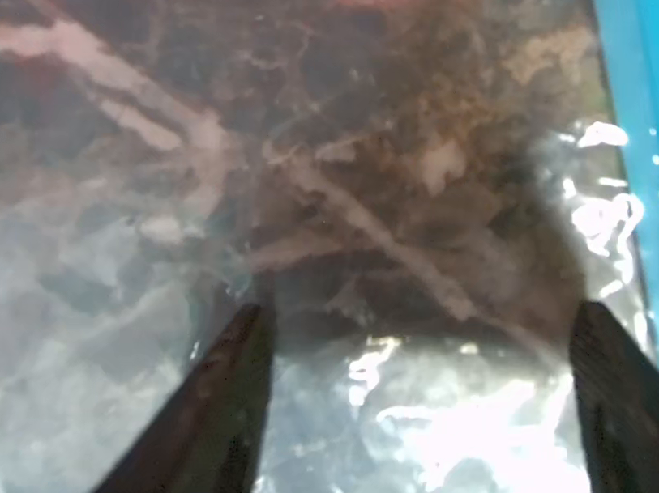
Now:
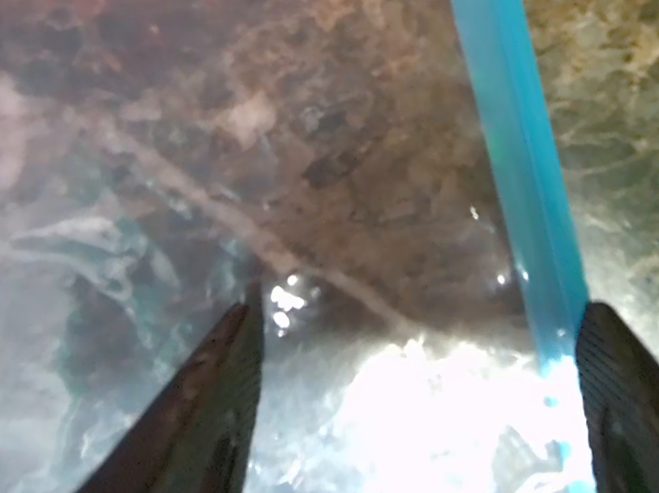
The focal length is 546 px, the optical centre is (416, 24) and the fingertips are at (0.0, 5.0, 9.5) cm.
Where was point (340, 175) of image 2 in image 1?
[524, 227]
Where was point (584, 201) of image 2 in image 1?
out of view
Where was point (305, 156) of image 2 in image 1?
[491, 206]
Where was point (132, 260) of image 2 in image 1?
[321, 294]
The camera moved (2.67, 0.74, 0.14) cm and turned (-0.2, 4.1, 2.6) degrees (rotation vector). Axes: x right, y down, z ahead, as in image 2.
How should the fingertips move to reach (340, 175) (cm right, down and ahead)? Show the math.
In image 1: (524, 227)
Lens distortion: small
Without the rotation = (524, 227) rotated by (0.2, -4.1, -2.6) degrees = (493, 218)
Disparity in x = 493 - 340 = 153 px
Pixels from centre = 493 - 416 = 77 px
Depth = (focal length * move right - pixels from centre * move ahead) / disparity = (546 * 2.67 - 77 * 0.14) / 153 = (1457.82 - 10.78) / 153 = 1447.04 / 153 = 9.5 cm
Right of the camera = (x - centre x) * depth / focal length = (340 - 416) * 9.5 / 546 = -1.3 cm
Down from the camera = (y - centre y) * depth / focal length = (175 - 24) * 9.5 / 546 = 2.6 cm
From the fingertips = (right, down, depth) - fingertips = (-1.3, 2.6, 9.5) - (0.0, 5.0, 9.5) = (-1.3, -2.4, 0.0) cm
Between the fingers? no
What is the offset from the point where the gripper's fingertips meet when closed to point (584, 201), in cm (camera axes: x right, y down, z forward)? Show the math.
In image 1: out of view, so can't triangulate
Depth by eye ≈ 9.7 cm
Right of the camera = (x - centre x) * depth / focal length = (584 - 416) * 9.7 / 546 = 3.0 cm
Down from the camera = (y - centre y) * depth / focal length = (201 - 24) * 9.7 / 546 = 3.1 cm
From the fingertips = (right, down, depth) - fingertips = (3.0, 3.1, 9.7) - (0.0, 5.0, 9.5) = (3.0, -1.9, 0.2) cm
Between the fingers? maybe
